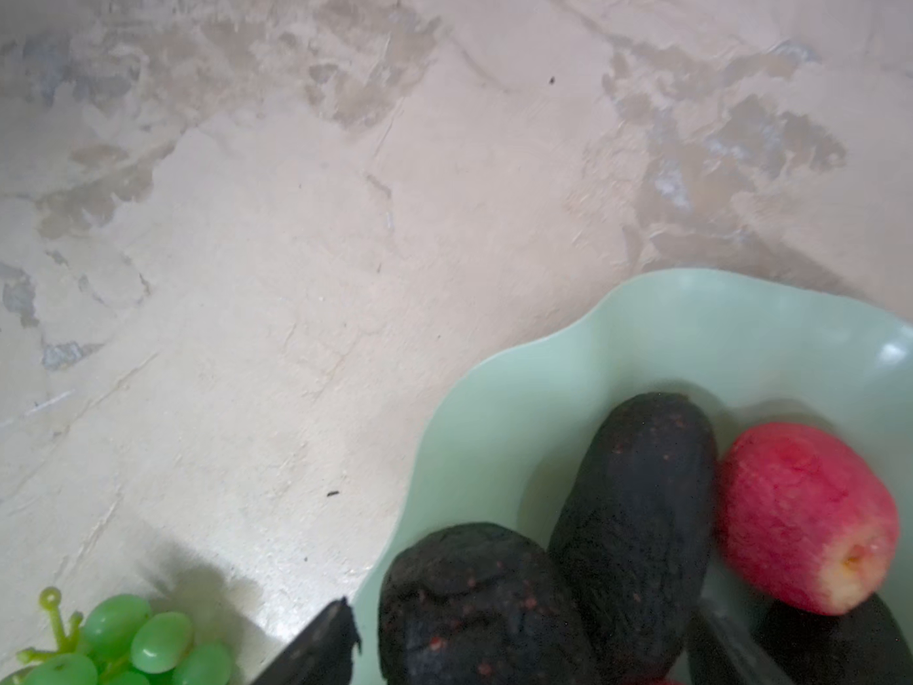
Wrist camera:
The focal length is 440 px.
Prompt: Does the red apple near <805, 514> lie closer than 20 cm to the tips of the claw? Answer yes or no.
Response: Yes

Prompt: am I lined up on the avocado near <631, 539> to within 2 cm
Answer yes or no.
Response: No

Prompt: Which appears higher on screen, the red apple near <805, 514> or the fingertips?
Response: The red apple near <805, 514>

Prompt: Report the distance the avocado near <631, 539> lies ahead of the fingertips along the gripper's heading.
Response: ~4.1 cm

